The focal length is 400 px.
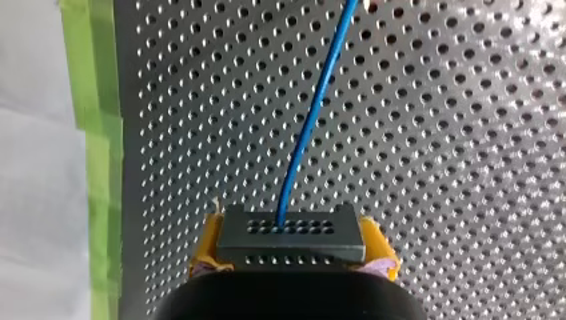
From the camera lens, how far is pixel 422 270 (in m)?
0.413

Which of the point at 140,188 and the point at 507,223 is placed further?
the point at 140,188

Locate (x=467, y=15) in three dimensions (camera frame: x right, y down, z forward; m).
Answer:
(0.135, -0.115, 0.298)

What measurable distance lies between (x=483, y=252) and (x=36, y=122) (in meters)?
0.472

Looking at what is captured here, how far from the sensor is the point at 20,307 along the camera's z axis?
1.955 feet

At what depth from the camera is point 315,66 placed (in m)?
0.336

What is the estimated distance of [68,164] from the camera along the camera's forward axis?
0.441 metres

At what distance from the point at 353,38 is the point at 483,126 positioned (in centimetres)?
13.0

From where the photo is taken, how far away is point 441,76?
32.2 cm

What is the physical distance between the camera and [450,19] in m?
0.302

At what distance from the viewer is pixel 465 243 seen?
0.389 metres

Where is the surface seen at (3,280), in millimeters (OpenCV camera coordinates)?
(-406, 158, 579)

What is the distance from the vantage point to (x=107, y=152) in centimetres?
42.0

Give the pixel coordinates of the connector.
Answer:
(291, 234)

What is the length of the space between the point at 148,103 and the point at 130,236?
0.174m

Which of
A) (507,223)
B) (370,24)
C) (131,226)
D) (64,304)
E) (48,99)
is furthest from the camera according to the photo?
(64,304)

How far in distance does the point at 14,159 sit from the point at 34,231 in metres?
0.105

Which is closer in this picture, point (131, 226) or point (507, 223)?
point (507, 223)
